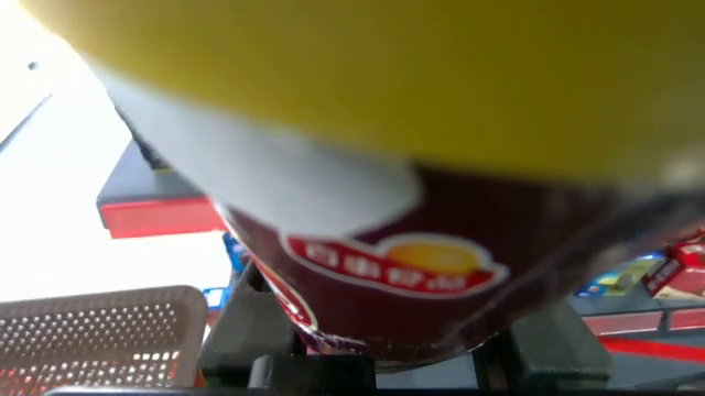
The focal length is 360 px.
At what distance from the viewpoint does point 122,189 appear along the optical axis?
1.269 feet

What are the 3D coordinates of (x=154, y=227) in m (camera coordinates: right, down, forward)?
(-0.210, 0.025, 0.384)

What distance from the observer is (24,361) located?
14.64 inches

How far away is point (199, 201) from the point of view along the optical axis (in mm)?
378

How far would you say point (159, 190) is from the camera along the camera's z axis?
38.4 cm

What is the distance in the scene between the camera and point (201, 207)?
14.91 inches

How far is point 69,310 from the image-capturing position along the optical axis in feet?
1.147

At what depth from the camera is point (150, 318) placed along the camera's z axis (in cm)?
35.7

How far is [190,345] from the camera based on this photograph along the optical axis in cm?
35.8

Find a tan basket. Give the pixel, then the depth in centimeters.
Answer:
[98,329], 36.2 centimeters
